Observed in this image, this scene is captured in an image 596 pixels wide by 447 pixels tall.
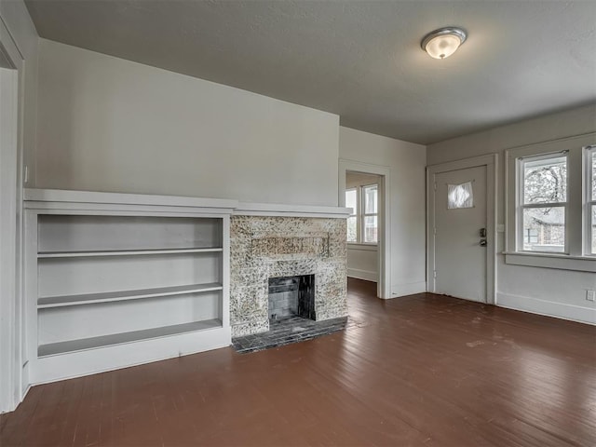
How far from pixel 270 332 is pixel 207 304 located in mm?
764

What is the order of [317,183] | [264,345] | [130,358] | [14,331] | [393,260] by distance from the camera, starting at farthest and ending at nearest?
[393,260] → [317,183] → [264,345] → [130,358] → [14,331]

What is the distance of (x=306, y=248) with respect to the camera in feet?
12.6

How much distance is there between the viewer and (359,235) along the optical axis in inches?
291

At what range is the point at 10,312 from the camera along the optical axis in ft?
6.52

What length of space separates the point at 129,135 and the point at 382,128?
11.5ft

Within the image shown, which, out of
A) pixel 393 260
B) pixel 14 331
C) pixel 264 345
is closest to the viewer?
pixel 14 331

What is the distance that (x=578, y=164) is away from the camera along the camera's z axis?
13.0ft

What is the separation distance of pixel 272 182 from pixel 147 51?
5.77 ft

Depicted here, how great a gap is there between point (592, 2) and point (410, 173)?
3552 millimetres

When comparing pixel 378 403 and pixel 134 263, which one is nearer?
pixel 378 403

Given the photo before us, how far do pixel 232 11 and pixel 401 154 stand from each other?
13.0 feet

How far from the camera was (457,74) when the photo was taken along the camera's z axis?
3.08 m

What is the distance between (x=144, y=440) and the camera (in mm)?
1732

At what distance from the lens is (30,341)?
2266 mm

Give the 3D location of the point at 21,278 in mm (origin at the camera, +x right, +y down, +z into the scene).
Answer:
(-1911, 384, 2146)

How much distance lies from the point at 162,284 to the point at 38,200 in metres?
1.23

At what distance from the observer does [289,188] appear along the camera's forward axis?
386 cm

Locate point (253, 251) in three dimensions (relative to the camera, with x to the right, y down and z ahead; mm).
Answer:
(-490, 315, 3436)

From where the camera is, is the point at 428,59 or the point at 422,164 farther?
the point at 422,164

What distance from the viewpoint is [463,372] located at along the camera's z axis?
257 centimetres

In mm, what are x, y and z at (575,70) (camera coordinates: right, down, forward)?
(2670, -1476, 2988)

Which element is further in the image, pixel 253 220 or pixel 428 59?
pixel 253 220
